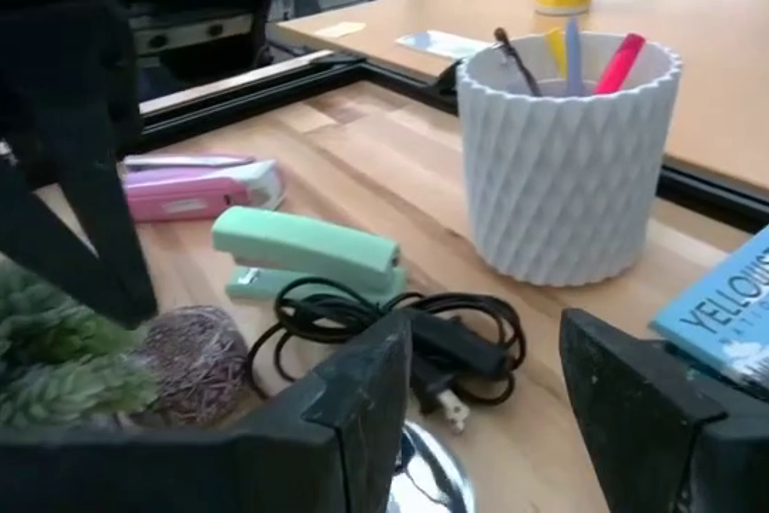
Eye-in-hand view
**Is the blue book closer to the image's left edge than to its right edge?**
no

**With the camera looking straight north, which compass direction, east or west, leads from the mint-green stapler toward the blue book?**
east

